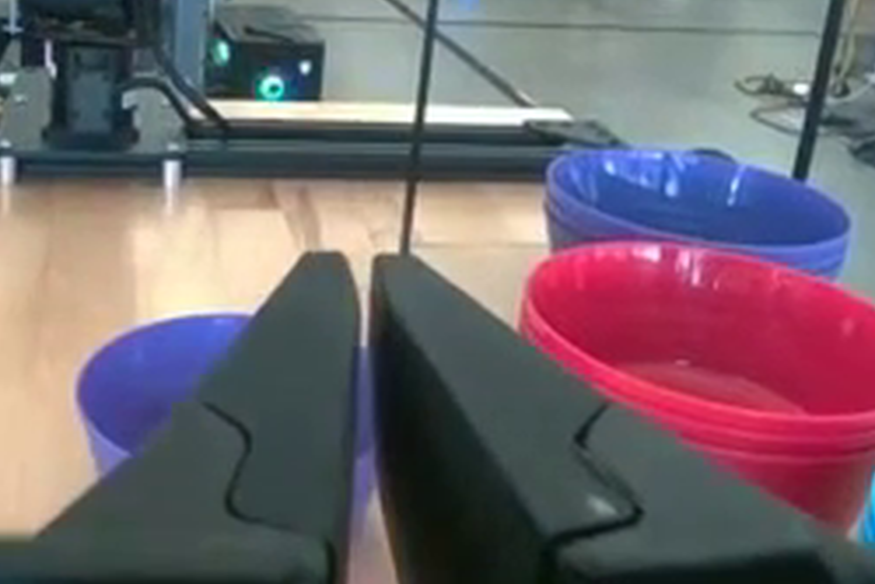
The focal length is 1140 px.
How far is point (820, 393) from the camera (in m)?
0.394
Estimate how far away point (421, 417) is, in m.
0.087
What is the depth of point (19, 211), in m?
0.778
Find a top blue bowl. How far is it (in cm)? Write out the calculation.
Position in the image: (701, 201)
Opposite edges: (551, 174), (848, 222)
Span in pixels = √((848 − 551)² + (222 − 174)²) = 301 px
Real span ≈ 12.6 cm
Distance = focal length × real span ÷ span in pixels = 1140 × 12.6 ÷ 301 = 47.7 cm
